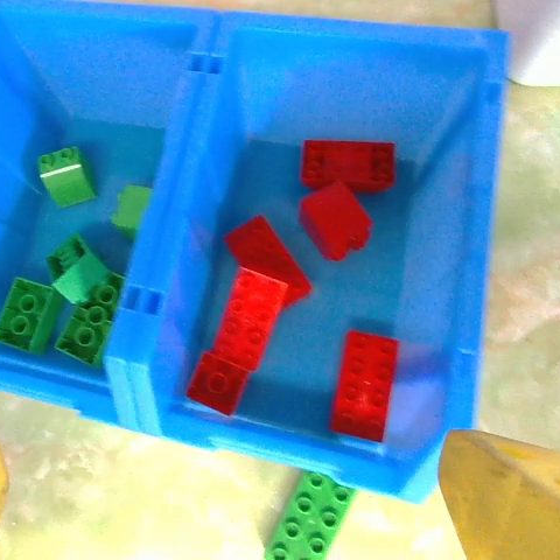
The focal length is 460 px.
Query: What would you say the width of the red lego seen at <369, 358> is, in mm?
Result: 30 millimeters
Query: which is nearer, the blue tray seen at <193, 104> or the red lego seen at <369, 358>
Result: The blue tray
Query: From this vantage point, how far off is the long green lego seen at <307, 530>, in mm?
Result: 267 millimeters
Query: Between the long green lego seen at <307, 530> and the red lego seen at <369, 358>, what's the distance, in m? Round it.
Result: 0.11 meters
